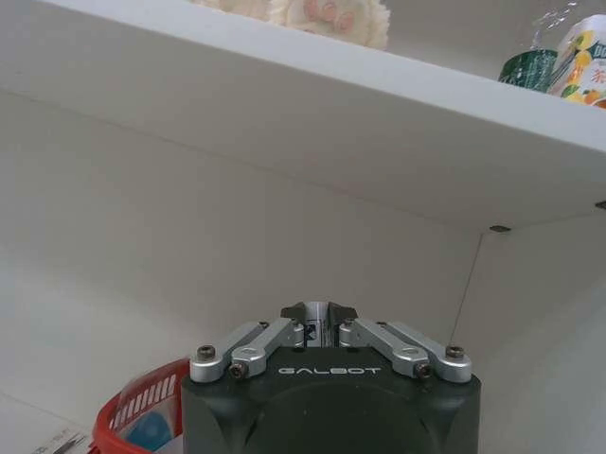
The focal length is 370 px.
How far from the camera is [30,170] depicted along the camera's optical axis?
1.388ft

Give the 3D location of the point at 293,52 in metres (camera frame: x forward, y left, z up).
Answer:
(0.155, 0.003, 0.075)

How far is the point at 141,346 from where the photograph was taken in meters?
0.40

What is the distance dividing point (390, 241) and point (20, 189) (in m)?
0.42

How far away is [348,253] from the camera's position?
383 mm

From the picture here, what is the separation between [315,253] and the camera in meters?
0.39

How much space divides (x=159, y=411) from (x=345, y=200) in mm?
259

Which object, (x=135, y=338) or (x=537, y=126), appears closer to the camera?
(x=537, y=126)

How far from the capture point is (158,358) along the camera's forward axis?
0.40m

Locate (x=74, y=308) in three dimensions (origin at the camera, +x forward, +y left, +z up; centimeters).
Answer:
(41.1, 25.2, -8.9)

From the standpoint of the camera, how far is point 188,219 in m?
0.40

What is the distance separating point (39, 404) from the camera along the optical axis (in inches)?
16.27

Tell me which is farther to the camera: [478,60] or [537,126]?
[478,60]

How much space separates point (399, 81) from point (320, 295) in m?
0.27

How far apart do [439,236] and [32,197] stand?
45.5 centimetres

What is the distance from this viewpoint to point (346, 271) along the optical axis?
383mm

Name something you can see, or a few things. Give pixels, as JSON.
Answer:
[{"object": "thin pen", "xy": [322, 313]}]
